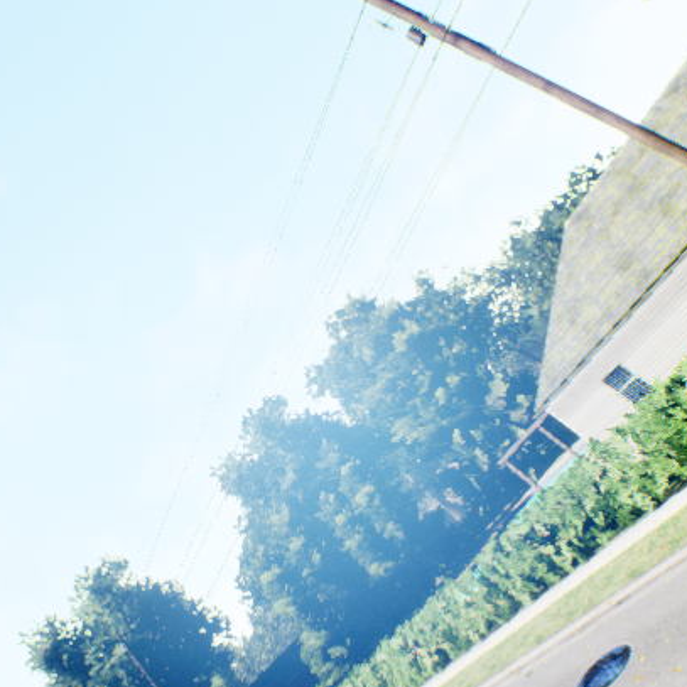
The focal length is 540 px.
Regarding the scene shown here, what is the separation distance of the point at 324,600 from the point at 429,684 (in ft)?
72.5

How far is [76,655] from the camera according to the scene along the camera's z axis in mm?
41309

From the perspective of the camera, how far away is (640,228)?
70.5ft

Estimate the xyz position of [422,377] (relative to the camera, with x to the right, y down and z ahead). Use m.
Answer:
(7.05, 3.52, 51.15)

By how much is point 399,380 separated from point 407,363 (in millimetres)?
1788

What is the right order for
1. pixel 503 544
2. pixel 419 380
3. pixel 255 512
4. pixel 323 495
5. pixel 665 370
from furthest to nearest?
pixel 255 512 → pixel 419 380 → pixel 323 495 → pixel 665 370 → pixel 503 544

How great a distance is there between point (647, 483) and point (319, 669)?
32.2m

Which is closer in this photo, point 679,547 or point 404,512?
point 679,547

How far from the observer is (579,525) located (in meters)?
13.2

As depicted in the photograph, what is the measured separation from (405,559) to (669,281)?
33.3 meters

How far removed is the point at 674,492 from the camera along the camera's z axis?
12.2m

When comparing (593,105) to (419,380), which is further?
(419,380)

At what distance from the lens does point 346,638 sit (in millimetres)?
34869

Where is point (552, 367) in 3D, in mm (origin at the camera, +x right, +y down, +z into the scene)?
(8181, 1167, 22804)

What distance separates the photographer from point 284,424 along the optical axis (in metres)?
60.4

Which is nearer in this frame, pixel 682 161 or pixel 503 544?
pixel 682 161

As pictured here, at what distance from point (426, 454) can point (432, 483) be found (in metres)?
2.89

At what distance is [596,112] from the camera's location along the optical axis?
10.9 meters

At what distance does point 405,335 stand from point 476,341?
7.24 meters

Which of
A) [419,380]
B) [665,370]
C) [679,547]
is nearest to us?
[679,547]

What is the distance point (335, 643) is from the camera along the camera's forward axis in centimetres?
3607

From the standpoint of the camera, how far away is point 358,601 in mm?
38930

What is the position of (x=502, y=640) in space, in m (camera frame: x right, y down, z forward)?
(4.06, 7.73, 13.62)
